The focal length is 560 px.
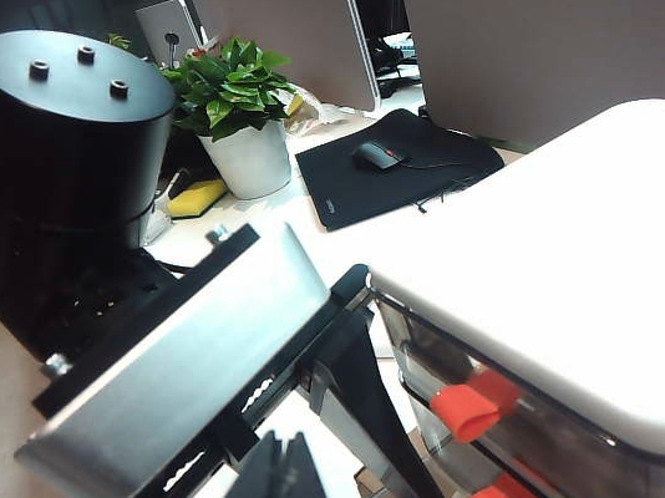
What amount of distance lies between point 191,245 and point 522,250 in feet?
2.567

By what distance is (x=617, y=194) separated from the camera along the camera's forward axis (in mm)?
202

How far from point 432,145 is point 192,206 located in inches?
17.21

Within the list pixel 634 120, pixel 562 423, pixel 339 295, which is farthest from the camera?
pixel 634 120

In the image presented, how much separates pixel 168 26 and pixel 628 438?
261.3 cm

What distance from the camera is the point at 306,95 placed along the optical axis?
1.271 meters

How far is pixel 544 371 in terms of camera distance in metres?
0.143

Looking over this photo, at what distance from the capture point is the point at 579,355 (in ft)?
0.462

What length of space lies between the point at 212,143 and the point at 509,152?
1.596 ft

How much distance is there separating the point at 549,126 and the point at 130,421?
770 millimetres

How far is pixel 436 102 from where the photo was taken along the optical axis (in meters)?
0.977

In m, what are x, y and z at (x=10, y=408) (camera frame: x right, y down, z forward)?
(-0.377, 0.187, 0.676)

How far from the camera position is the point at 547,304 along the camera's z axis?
160 millimetres

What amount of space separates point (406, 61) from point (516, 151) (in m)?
0.729

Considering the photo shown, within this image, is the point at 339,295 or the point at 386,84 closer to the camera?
the point at 339,295

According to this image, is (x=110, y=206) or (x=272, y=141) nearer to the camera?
(x=110, y=206)

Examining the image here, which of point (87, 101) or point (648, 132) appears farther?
point (648, 132)

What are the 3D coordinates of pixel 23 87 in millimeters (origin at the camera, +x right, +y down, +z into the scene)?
(-92, -48, 169)

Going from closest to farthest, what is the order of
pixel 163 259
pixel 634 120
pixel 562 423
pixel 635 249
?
1. pixel 562 423
2. pixel 635 249
3. pixel 634 120
4. pixel 163 259

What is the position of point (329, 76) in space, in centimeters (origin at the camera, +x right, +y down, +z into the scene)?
(-0.7, -40.2, 131.1)

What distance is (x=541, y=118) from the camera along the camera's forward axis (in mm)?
780

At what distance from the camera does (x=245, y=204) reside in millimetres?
1001

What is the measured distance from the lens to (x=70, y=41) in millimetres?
200
